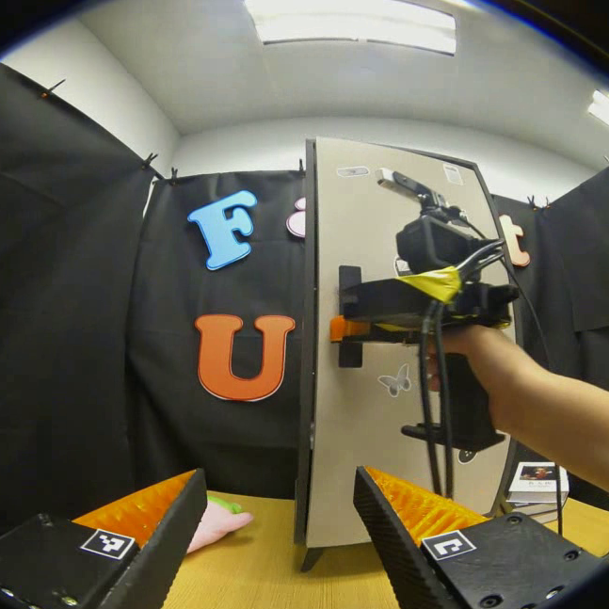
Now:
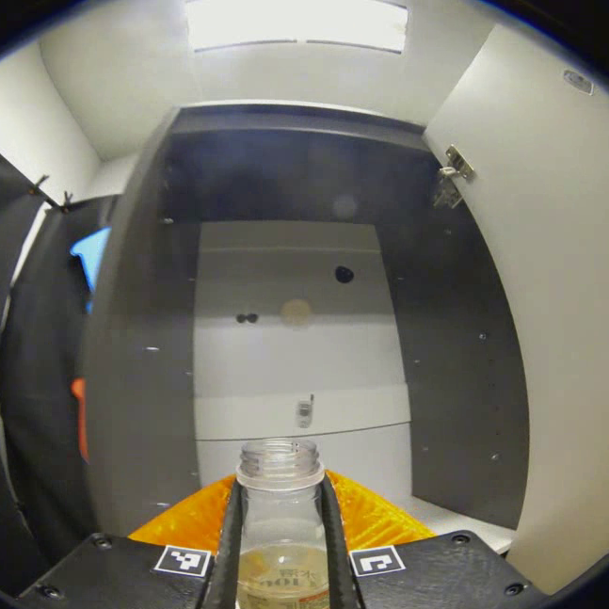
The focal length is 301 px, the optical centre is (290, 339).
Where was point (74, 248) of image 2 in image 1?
[191, 216]
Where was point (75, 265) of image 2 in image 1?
[193, 229]
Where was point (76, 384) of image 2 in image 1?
[200, 321]
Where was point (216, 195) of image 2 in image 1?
hidden
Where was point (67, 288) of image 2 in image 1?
[187, 247]
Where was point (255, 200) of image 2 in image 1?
hidden
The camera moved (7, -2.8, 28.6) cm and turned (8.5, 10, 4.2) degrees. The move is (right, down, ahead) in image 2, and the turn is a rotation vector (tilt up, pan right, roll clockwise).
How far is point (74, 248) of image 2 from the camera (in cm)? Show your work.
Same point in image 1: (191, 216)
Lens distortion: too large to triangulate
Depth ~ 70.9 cm
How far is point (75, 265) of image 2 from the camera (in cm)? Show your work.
Same point in image 1: (193, 229)
Lens distortion: too large to triangulate
Depth ~ 69.3 cm
